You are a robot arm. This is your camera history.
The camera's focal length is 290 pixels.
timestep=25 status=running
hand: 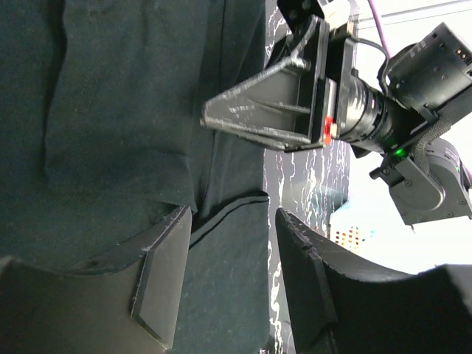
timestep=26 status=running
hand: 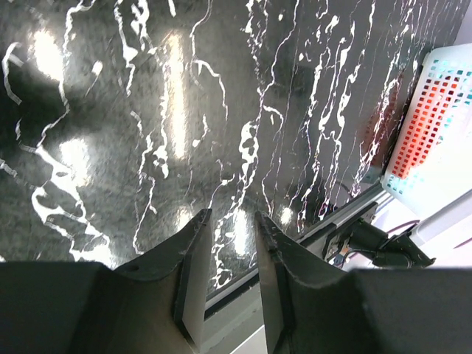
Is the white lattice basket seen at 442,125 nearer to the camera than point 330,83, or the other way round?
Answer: Point 330,83 is closer to the camera.
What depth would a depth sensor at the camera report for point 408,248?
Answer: Close to 0.498 metres.
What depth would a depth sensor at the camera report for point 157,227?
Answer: 0.240 metres.
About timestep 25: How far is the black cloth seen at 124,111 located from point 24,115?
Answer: Roughly 0.056 metres.
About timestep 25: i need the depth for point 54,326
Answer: Its depth is about 0.046 metres.
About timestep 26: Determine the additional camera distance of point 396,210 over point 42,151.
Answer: Just about 0.654 metres.
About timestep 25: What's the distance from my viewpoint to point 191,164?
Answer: 0.244 metres or so.
